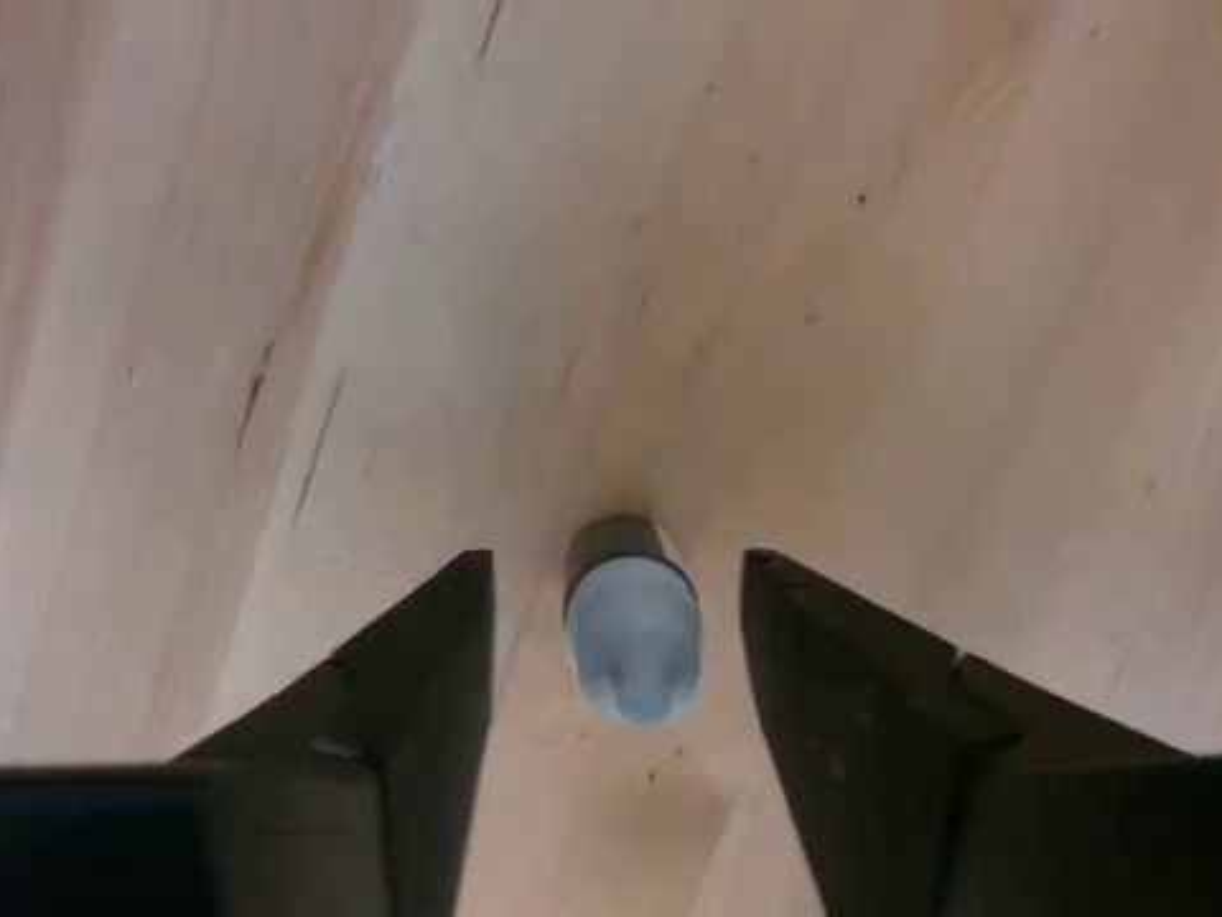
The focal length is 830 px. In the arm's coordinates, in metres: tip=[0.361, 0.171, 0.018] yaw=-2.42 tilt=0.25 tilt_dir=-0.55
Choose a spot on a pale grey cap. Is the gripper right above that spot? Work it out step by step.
Pale grey cap: at (632, 625)
Spot straight below the gripper: (635, 600)
Error right in the picture ~ -0.001 m
Error up in the picture ~ 0.001 m
Picture right, in the arm's axes = (cos(yaw), sin(yaw)) = (cos(-2.42), sin(-2.42)) = (-0.751, -0.661)
Picture up, in the arm's axes = (-sin(yaw), cos(yaw)) = (0.661, -0.751)
Move = error right * picture right + error up * picture up = -0.001 * (-0.751, -0.661) + 0.001 * (0.661, -0.751) = (0.001, 0.000) m
New position = tip + move = (0.361, 0.171) + (0.001, 0.000) = (0.362, 0.171) m
Distance to move = sqrt(0.001**2 + 0.000**2) = 0.001 m
Lined up (within 0.02 m)? 0.001 < 0.02, so yes
